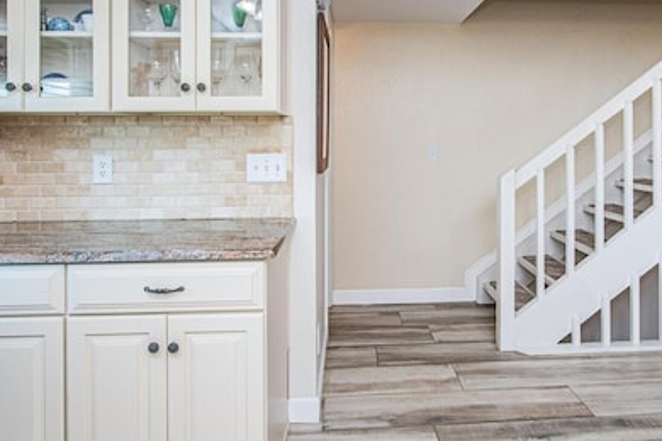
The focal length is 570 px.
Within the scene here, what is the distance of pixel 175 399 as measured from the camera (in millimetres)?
1846

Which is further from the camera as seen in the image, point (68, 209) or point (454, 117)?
point (454, 117)

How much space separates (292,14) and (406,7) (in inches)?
53.9

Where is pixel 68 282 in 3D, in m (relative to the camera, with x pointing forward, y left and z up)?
(1.82, 0.77, -0.17)

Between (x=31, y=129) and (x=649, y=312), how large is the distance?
13.4 feet

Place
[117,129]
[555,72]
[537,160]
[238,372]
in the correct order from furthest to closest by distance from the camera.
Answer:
1. [555,72]
2. [537,160]
3. [117,129]
4. [238,372]

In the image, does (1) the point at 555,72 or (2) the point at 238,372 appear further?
(1) the point at 555,72

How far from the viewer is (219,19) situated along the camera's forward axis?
211cm

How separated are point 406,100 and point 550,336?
1898 mm

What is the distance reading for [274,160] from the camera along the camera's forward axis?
7.84 feet

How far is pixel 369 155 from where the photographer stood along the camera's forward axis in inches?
163

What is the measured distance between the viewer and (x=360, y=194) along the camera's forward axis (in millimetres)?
4172

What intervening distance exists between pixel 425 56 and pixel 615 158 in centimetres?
161

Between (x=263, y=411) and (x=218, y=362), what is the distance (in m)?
0.21

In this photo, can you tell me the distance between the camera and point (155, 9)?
2.14 m

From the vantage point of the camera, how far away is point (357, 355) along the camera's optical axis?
10.7ft

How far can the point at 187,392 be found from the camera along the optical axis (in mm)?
1844

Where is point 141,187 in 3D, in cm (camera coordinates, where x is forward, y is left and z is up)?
(243, 76, 14)

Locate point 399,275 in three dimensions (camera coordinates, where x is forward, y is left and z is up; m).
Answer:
(4.23, -0.52, -0.40)

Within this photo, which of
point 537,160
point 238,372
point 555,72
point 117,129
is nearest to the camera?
point 238,372

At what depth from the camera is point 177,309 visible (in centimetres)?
182

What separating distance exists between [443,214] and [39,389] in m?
2.92

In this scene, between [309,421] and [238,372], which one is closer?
[238,372]
